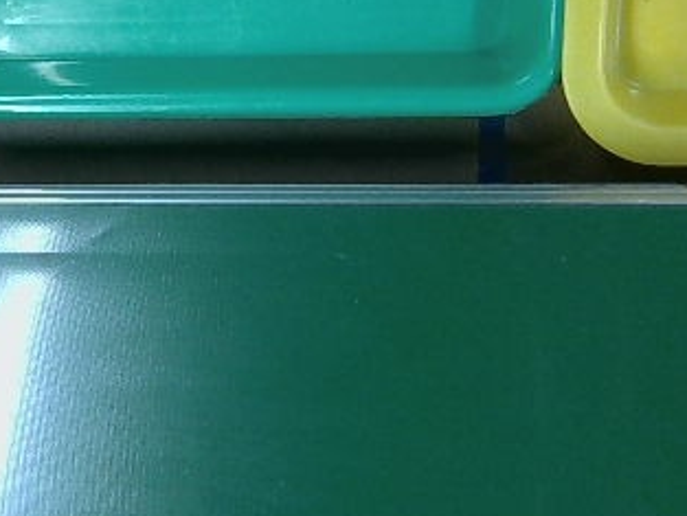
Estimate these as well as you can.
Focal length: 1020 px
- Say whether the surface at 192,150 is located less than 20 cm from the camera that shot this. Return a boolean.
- False
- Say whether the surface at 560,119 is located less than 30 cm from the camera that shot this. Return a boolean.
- False
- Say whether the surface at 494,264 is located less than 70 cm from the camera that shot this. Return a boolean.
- True
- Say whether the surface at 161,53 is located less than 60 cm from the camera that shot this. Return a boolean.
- True
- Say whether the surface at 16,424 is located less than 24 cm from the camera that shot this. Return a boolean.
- False
